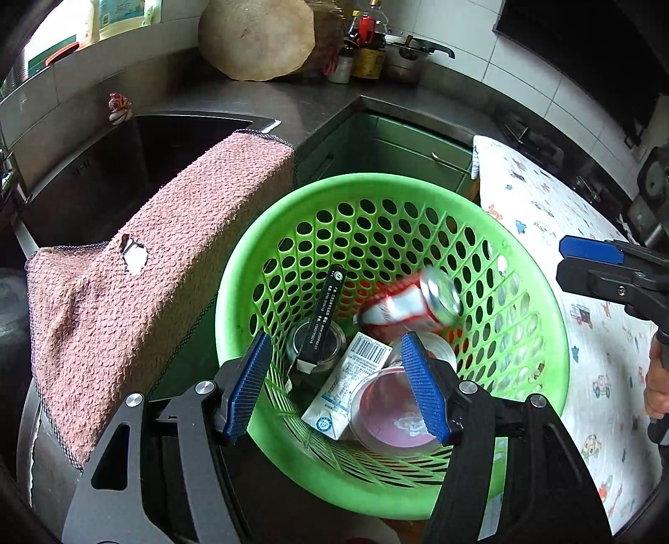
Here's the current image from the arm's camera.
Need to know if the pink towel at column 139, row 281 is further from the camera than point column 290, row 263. No.
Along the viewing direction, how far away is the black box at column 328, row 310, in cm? The depth is 23.4 centimetres.
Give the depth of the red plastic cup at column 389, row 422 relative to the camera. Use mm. 199 millimetres from the camera.
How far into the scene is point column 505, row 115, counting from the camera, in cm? The camera is 70.8 centimetres from point column 505, row 115.
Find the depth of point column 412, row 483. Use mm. I'd say 106 millimetres.
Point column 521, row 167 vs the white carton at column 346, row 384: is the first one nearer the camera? No.
